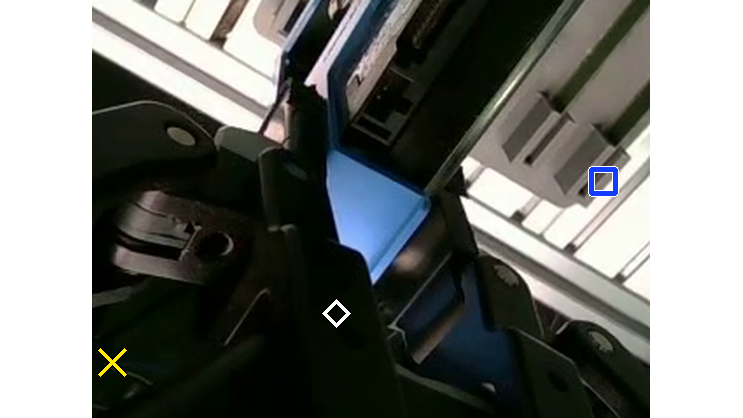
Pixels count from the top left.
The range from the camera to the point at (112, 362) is 150.1 centimetres.
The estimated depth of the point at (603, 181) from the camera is 36.9 centimetres.
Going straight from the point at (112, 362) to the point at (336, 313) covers 156.3 centimetres.
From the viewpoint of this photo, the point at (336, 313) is 8.5 centimetres away.
